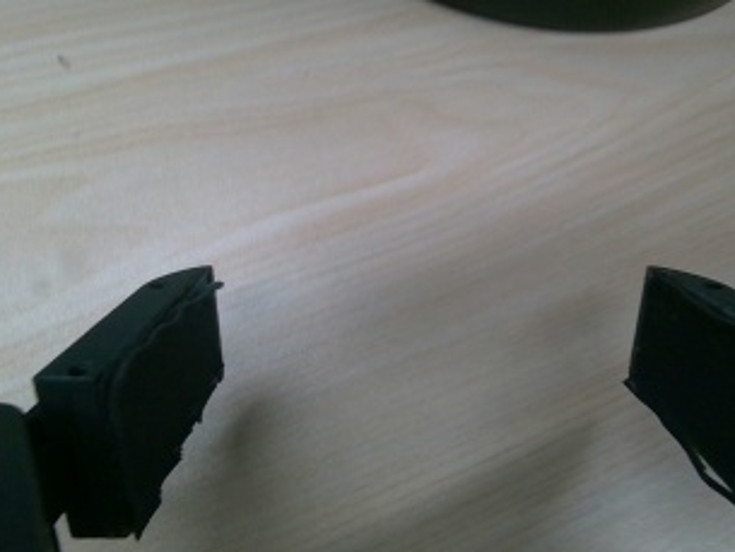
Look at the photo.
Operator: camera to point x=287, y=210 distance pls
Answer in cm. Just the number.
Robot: 13.4
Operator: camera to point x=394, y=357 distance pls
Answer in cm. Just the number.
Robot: 11.7
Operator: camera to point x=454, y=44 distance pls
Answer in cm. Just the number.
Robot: 16.2
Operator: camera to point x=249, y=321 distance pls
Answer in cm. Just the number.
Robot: 12.1
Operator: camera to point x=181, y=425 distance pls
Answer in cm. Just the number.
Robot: 7.9
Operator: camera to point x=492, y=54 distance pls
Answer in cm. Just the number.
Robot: 16.0
